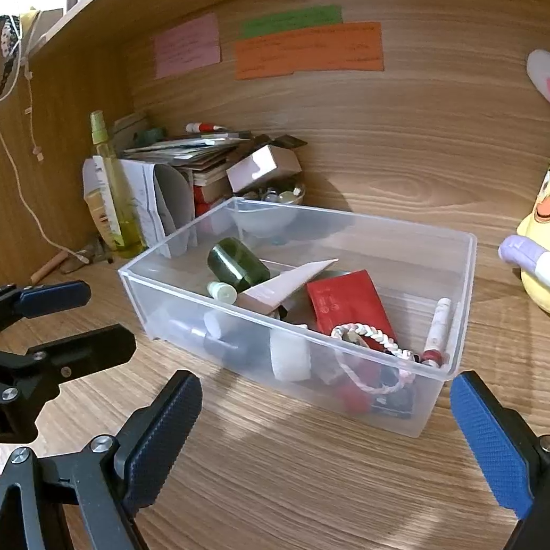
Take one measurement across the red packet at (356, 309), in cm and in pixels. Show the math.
Physical span ≈ 5.5 cm
Opposite edges: (317, 321), (381, 302)
Apparent span = √((381 - 317)² + (321 - 302)²) = 67 px
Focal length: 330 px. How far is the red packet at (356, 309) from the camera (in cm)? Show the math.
Distance from the camera = focal length × physical span / apparent span = 330 × 5.5 / 67 = 27.1 cm
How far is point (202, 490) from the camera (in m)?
0.165
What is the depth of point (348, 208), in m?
0.443
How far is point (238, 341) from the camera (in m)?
0.211
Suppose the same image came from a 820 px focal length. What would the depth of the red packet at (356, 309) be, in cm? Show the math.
Distance from the camera = focal length × physical span / apparent span = 820 × 5.5 / 67 = 67.3 cm
